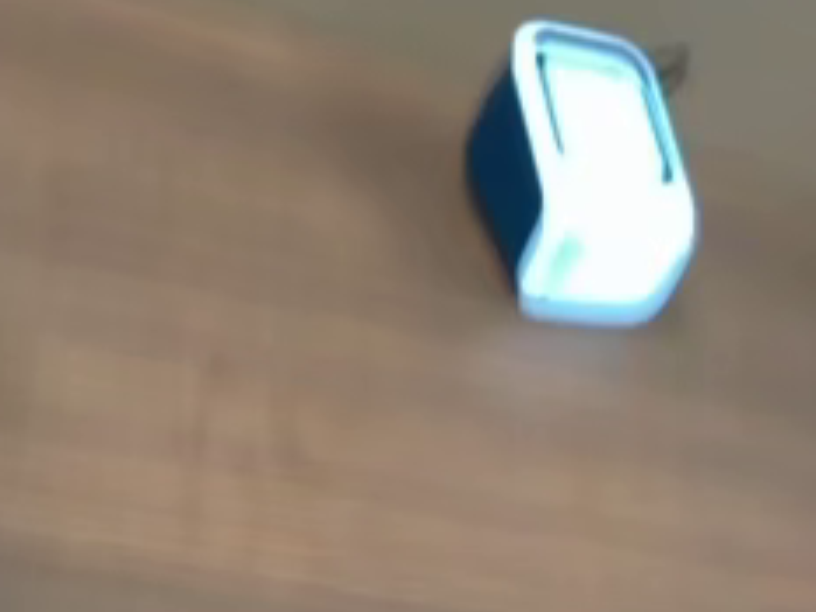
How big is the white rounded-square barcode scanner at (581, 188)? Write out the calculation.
Real size: about 15.6 cm
Endpoints: (530, 21), (622, 322)
Size in the image = sqrt((622 - 530)^2 + (322 - 21)^2) = 315 px
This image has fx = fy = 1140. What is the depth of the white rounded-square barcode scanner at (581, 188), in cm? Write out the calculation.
Depth = focal length * real size / size in the image = 1140 * 15.6 / 315 = 56.5 cm
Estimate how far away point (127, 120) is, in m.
0.54
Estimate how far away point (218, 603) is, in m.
0.37
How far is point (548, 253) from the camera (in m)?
0.53
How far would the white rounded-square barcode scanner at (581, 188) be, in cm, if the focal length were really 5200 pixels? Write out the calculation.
Depth = focal length * real size / size in the image = 5200 * 15.6 / 315 = 257.5 cm
